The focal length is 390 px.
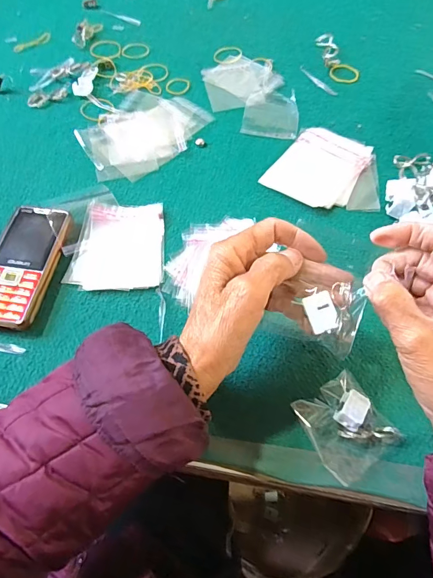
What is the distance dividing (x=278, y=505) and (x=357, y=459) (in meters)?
0.54

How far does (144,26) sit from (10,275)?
443 millimetres

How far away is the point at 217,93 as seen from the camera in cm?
49.4

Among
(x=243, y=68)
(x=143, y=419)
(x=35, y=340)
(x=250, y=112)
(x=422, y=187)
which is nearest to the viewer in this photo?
(x=143, y=419)

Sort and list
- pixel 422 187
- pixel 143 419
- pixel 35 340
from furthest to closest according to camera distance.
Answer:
1. pixel 422 187
2. pixel 35 340
3. pixel 143 419

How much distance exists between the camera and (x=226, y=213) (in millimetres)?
404

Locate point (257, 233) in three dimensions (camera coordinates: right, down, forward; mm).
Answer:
(28, -38, 265)

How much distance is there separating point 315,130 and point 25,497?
446 mm

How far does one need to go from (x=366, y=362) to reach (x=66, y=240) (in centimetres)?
29.7

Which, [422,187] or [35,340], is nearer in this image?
[35,340]

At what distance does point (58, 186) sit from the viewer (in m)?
0.42

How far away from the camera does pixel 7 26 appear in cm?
56.5

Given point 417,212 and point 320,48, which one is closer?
point 417,212

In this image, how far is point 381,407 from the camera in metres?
0.31

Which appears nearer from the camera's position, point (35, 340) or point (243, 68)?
point (35, 340)

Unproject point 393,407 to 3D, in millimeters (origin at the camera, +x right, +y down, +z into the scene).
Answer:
(142, 95, 309)

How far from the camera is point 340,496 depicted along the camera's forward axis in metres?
0.28

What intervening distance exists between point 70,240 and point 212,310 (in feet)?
0.67

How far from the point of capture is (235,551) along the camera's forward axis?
42.0 cm

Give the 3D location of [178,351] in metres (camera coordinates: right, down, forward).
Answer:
(-0.025, 0.040, 0.247)

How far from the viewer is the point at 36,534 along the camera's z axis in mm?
236

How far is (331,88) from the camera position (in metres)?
0.50

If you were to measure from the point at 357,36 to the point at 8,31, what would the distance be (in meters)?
0.50
